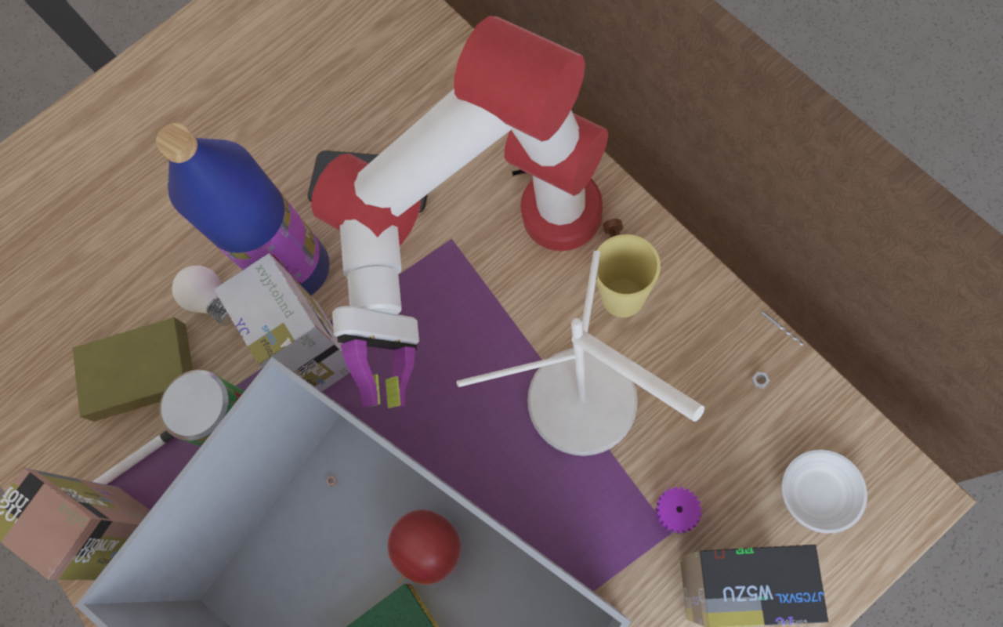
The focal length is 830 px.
| distant one of the bottle located at column 239, row 205, the cup located at column 626, row 273 | The cup. |
| the spot at pixel column 609, row 273 depth | 899 millimeters. |
| the spot at pixel column 182, row 456 vs the box located at column 754, row 586 farther | The spot at pixel column 182, row 456. |
| the spot at pixel column 477, row 92 z distance from camera | 653 millimeters. |
| the marker located at column 134, row 458 depth value | 951 millimeters. |
| camera depth of the spot at pixel column 170, row 328 | 977 millimeters. |
| camera depth of the spot at pixel column 723, row 240 | 1111 millimeters. |
| range to the spot at pixel column 198, row 367 | 991 millimeters. |
